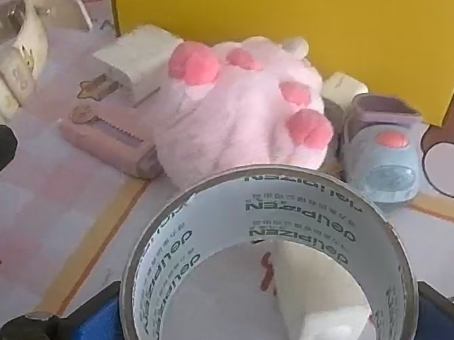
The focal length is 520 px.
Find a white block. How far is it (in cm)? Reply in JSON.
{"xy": [135, 60], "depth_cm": 31.2}
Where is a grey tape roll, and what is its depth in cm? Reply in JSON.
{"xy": [235, 207], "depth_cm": 15.0}
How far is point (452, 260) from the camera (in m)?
0.259
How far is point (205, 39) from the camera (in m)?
0.327
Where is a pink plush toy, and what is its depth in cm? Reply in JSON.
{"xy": [231, 103], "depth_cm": 22.6}
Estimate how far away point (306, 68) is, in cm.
26.7
